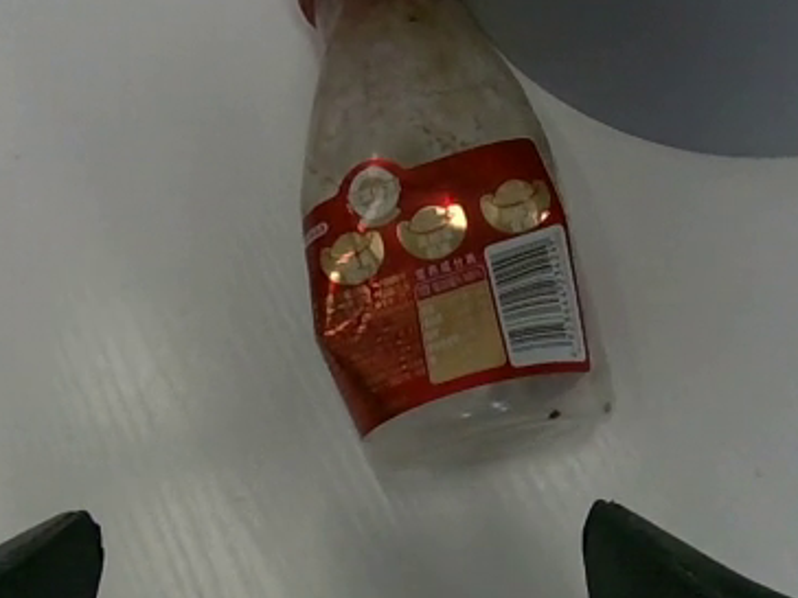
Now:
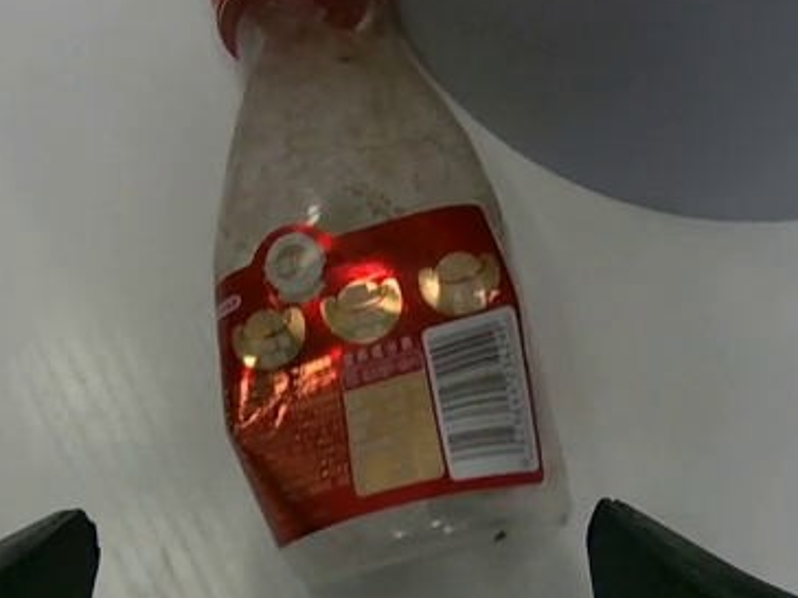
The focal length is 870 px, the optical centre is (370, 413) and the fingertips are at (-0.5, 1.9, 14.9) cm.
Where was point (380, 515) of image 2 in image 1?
[451, 399]
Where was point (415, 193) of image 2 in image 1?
[476, 131]
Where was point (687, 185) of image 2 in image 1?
[705, 125]
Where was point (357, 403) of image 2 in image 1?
[429, 310]
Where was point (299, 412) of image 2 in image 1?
[379, 319]
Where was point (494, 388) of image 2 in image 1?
[547, 292]
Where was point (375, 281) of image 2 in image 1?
[443, 206]
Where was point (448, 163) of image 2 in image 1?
[503, 105]
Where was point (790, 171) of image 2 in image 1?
[796, 110]
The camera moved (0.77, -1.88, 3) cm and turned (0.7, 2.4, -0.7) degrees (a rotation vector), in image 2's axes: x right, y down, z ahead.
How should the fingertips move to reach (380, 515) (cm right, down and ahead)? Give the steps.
In image 1: (451, 399)
Lens distortion: small
Without the rotation = (451, 399) rotated by (-0.7, -2.4, 0.7) degrees = (414, 410)
Disparity in y = 410 − 515 = -105 px
Pixels from centre = 410 − 413 = -3 px
Depth = (focal length × move down − pixels from centre × move ahead) / disparity = (870 × (-1.88) − (-3) × 3) / (-105) = (-1635.6 − (-9)) / (-105) = -1626.6 / (-105) = 15.5 cm
Right of the camera = (x − centre x) × depth / focal length = (380 − 370) × 15.5 / 870 = 0.2 cm
Down from the camera = (y − centre y) × depth / focal length = (515 − 413) × 15.5 / 870 = 1.8 cm
Offset = (right, down, depth) − fingertips = (0.2, 1.8, 15.5) − (-0.5, 1.9, 14.9) = (0.7, -0.1, 0.6) cm
Would the fingertips close on that exact spot? yes
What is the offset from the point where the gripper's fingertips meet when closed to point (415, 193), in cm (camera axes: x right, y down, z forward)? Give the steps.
In image 1: (476, 131)
Lens distortion: small
Without the rotation = (476, 131) rotated by (-0.7, -2.4, 0.7) degrees = (442, 145)
Disparity in y = 145 − 193 = -48 px
Pixels from centre = 145 − 413 = -268 px
Depth = (focal length × move down − pixels from centre × move ahead) / disparity = (870 × (-1.88) − (-268) × 3) / (-48) = (-1635.6 − (-804)) / (-48) = -831.6 / (-48) = 17.3 cm
Right of the camera = (x − centre x) × depth / focal length = (415 − 370) × 17.3 / 870 = 0.9 cm
Down from the camera = (y − centre y) × depth / focal length = (193 − 413) × 17.3 / 870 = -4.4 cm
Offset = (right, down, depth) − fingertips = (0.9, -4.4, 17.3) − (-0.5, 1.9, 14.9) = (1.4, -6.3, 2.4) cm
Would the fingertips close on that exact spot? no
